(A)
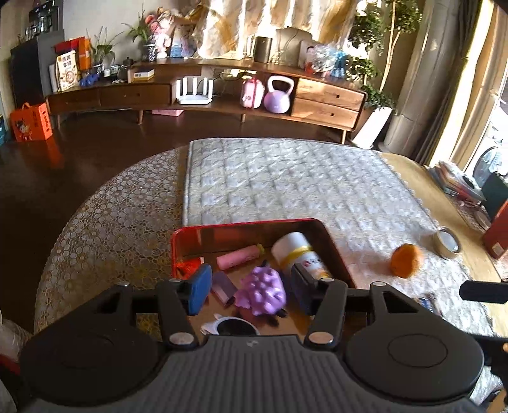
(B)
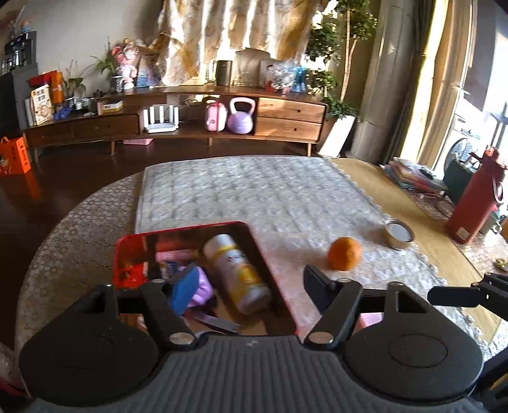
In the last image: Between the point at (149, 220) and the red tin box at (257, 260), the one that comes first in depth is the red tin box at (257, 260).
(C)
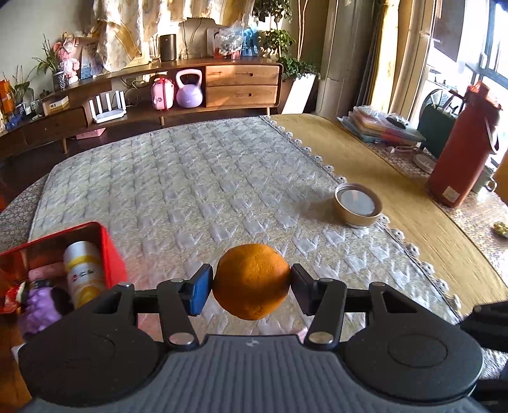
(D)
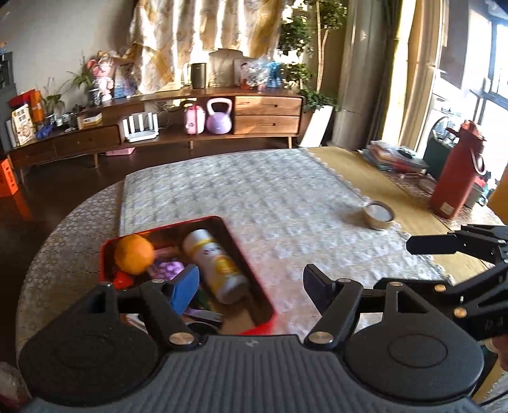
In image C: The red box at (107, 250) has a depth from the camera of 7.4 inches.
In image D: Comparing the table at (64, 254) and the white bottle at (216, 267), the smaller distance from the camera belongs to the white bottle.
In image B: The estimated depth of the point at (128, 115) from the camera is 54.8 inches.
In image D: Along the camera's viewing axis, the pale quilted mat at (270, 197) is 19.5 inches out.
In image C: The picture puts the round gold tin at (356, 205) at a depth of 12.3 inches.
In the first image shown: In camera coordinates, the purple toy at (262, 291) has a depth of 8.6 inches.
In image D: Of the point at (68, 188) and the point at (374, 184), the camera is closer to the point at (374, 184).
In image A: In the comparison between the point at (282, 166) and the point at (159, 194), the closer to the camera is the point at (159, 194).
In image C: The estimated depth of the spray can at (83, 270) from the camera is 6.8 inches.
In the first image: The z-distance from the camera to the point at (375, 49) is 51.0 inches.
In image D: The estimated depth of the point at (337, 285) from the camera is 3.9 inches.
